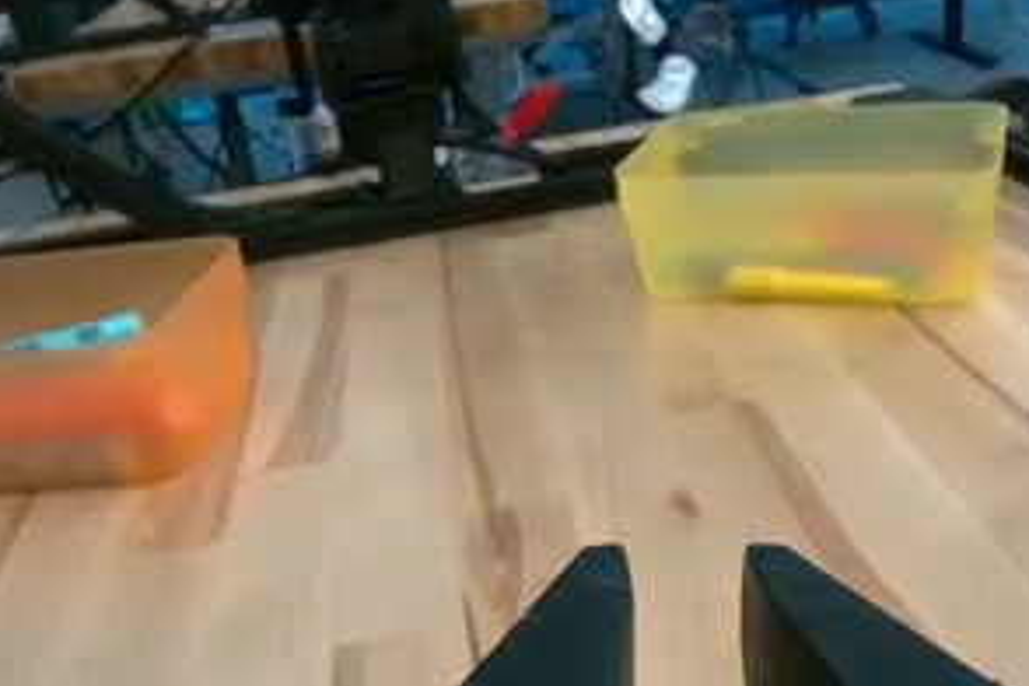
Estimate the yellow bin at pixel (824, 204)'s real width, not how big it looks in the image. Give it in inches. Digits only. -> 7.0
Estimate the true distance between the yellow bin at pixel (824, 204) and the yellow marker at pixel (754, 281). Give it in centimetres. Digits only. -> 5.2
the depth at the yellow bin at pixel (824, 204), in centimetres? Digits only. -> 53.8
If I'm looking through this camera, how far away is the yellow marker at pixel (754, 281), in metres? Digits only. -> 0.566
